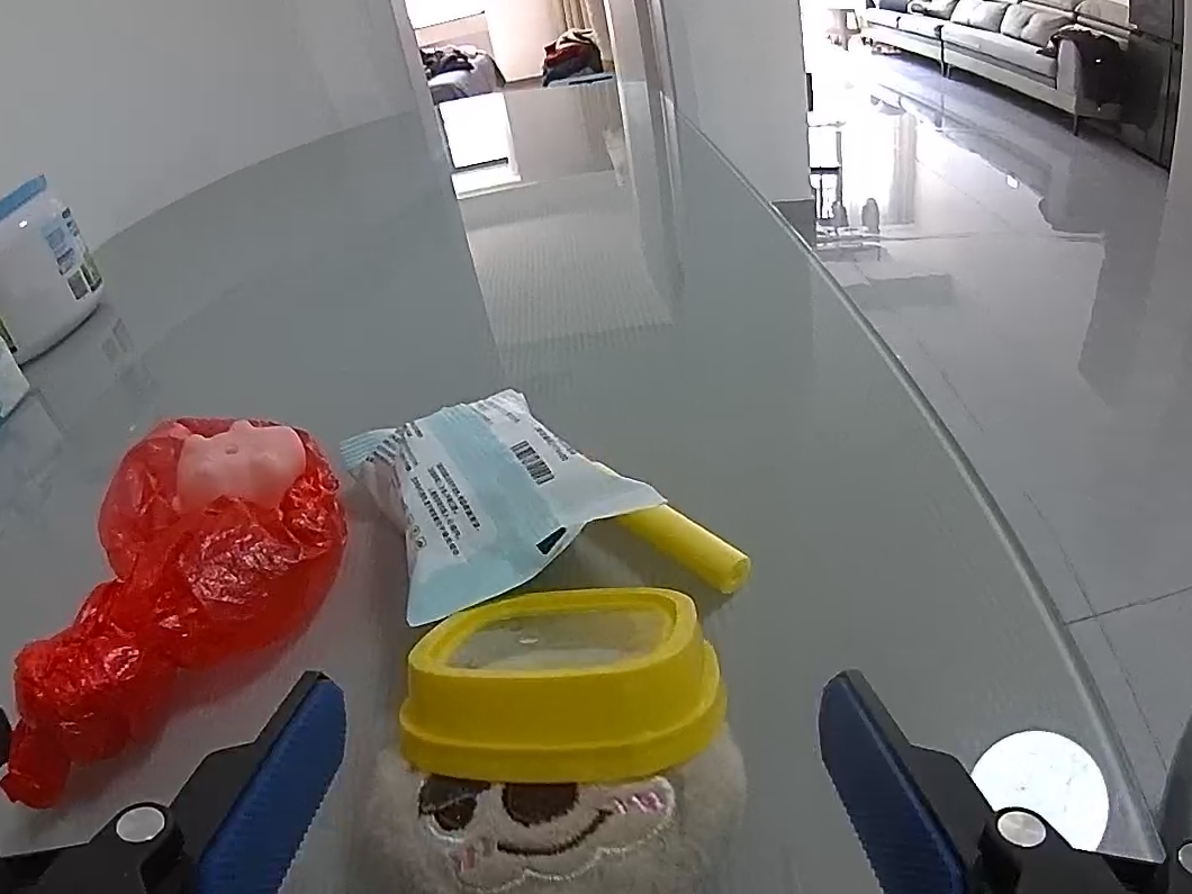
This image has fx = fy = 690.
The yellow lid at column 543, row 684 width?
A. 288 mm
B. 29 mm
C. 135 mm
D. 63 mm
D
How far would I have to move to get from the yellow lid at column 543, row 684 to the wet-wipe pack at column 480, row 486 in a straight line?
A. 82 mm
B. 142 mm
A
Out of the yellow lid at column 543, row 684 and the red bag, which is closer in?
A. the red bag
B. the yellow lid
B
For this image, determine the depth of the wet-wipe pack at column 480, row 486.
A. 192 mm
B. 107 mm
A
